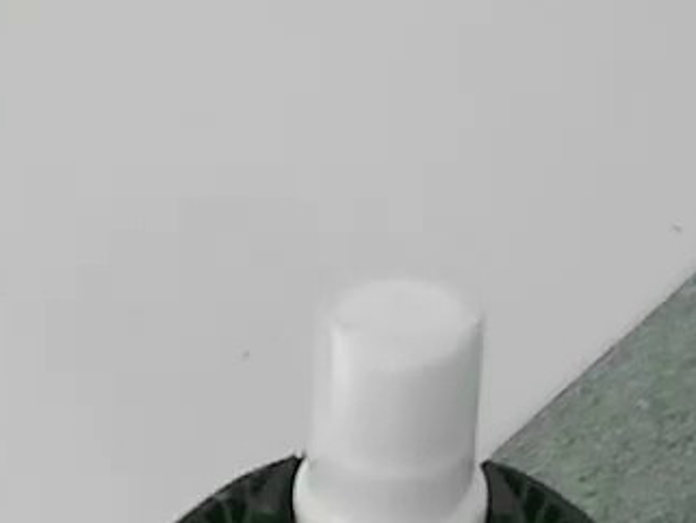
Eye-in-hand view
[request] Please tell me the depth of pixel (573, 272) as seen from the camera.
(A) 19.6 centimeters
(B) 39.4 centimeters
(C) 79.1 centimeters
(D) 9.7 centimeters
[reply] B
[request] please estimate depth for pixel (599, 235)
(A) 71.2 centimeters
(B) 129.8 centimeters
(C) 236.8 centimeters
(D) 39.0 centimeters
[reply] D
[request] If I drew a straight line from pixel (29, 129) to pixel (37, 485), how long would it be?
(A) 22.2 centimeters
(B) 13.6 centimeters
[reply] B
